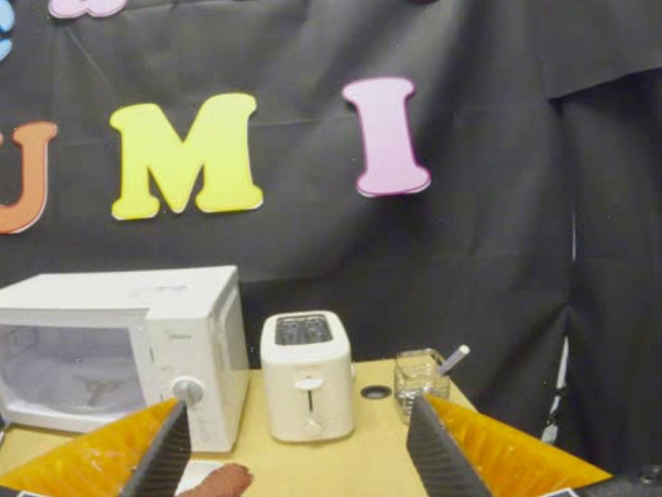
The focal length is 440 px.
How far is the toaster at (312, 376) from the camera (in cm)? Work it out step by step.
True size ≈ 13.0 cm
Edge pixels: (263, 382), (354, 372)
Apparent size = √((354 - 263)² + (382 - 372)²) = 92 px
Distance from the camera = focal length · true size / apparent size = 440 · 13.0 / 92 = 62.2 cm
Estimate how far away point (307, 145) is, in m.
0.979
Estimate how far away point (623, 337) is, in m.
0.703
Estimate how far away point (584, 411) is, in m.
0.813
